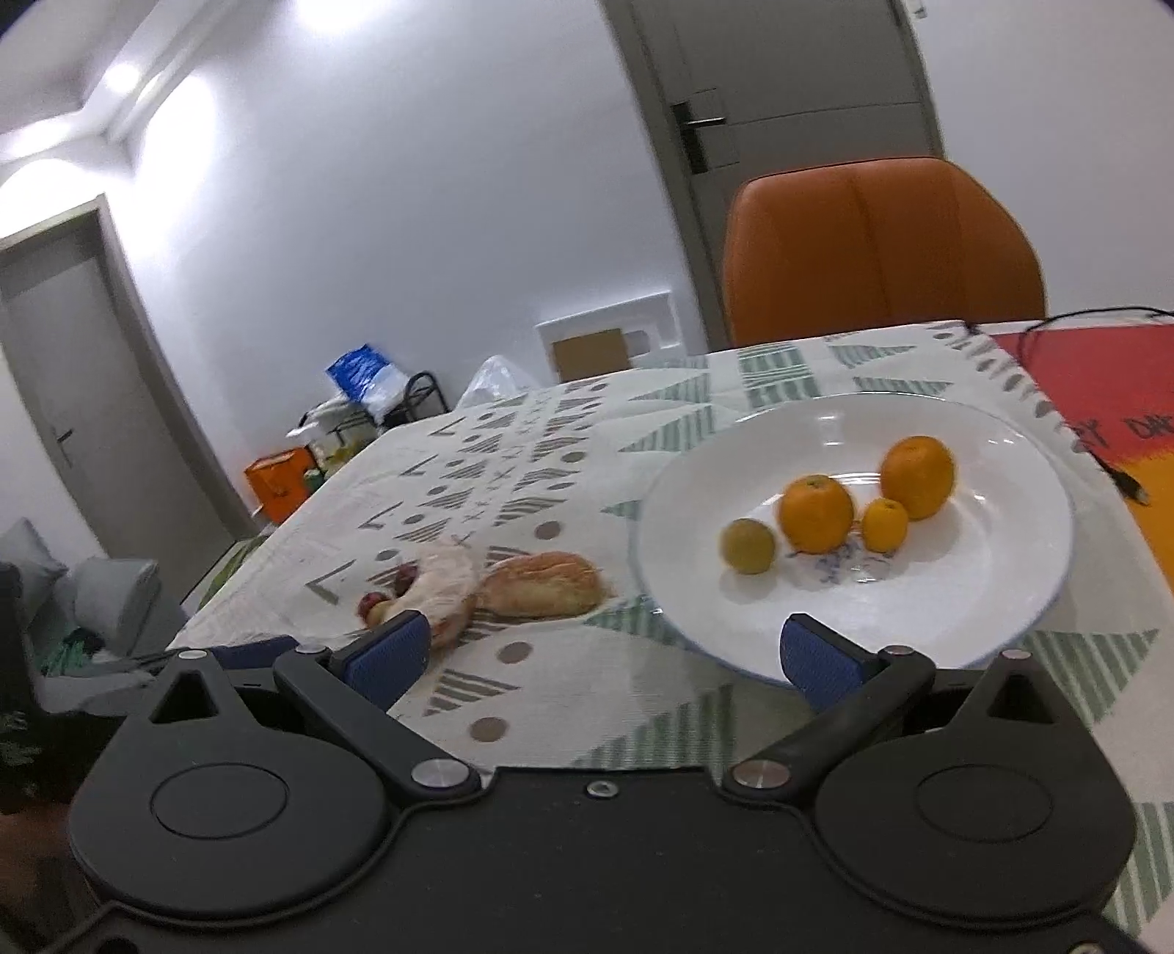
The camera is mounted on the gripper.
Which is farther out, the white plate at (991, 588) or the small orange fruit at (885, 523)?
The small orange fruit.
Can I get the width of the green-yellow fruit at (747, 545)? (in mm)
27 mm.
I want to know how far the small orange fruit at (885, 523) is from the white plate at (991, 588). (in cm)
6.0 cm.
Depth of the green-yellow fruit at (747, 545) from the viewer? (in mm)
244 mm.
